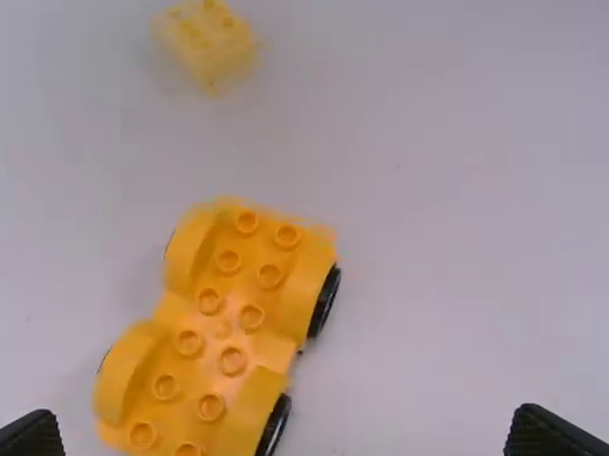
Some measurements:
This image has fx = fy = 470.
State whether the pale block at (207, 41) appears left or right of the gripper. left
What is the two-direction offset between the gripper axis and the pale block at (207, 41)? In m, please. 0.035 metres left, then 0.071 metres up
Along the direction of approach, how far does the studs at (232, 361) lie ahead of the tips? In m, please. 0.055 metres
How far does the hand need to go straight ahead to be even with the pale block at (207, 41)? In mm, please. 167 millimetres
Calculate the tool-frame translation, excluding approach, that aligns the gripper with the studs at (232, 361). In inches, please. 0.7 inches left, then 1.0 inches down
